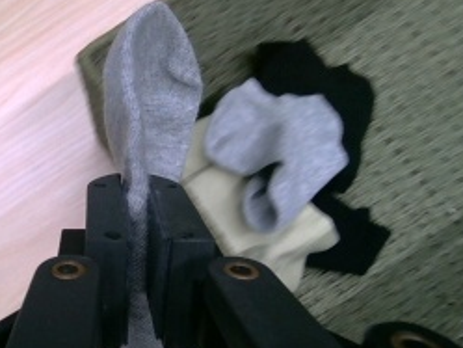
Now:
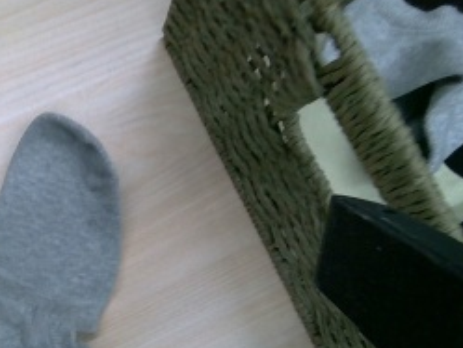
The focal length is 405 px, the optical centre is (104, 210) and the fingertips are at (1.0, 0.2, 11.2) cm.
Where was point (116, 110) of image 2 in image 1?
[71, 197]
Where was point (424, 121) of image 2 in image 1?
[267, 193]
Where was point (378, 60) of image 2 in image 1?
[243, 142]
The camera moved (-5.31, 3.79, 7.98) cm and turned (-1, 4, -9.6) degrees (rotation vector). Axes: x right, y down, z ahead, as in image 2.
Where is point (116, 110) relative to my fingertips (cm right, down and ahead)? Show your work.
Match in image 1: (71, 197)
Lens distortion: small
Corrected for the turn = (71, 197) rotated by (1, -4, 9.6) degrees = (46, 182)
Disparity in y = 182 - 110 = 72 px
Pixels from centre = 182 - 210 = -28 px
Depth = (focal length · move down - pixels from centre · move ahead) / disparity = (405 · 3.79 - (-28) · 7.98) / 72 = (1534.95 - (-223.44)) / 72 = 1758.39 / 72 = 24.4 cm
Right of the camera = (x - centre x) · depth / focal length = (116 - 104) · 24.4 / 405 = 0.7 cm
Down from the camera = (y - centre y) · depth / focal length = (110 - 210) · 24.4 / 405 = -6.0 cm
Offset = (right, down, depth) - fingertips = (0.7, -6.0, 24.4) - (1.0, 0.2, 11.2) = (-0.3, -6.2, 13.2) cm
Is that point where the fingertips would close? no
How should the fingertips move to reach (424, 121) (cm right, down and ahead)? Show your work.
Match in image 1: (267, 193)
Lens distortion: small
Corrected for the turn = (267, 193) rotated by (1, -4, 9.6) degrees = (236, 211)
Disparity in x = 236 - 424 = -188 px
Pixels from centre = 236 - 104 = 132 px
Depth = (focal length · move right - pixels from centre · move ahead) / disparity = (405 · (-5.31) - 132 · 7.98) / (-188) = (-2150.55 - 1053.36) / (-188) = -3203.91 / (-188) = 17.0 cm
Right of the camera ≈ 13.6 cm
Down from the camera ≈ -3.8 cm
Offset = (right, down, depth) - fingertips = (13.6, -3.8, 17.0) - (1.0, 0.2, 11.2) = (12.6, -4.0, 5.8) cm
Is that point where the fingertips would close? no
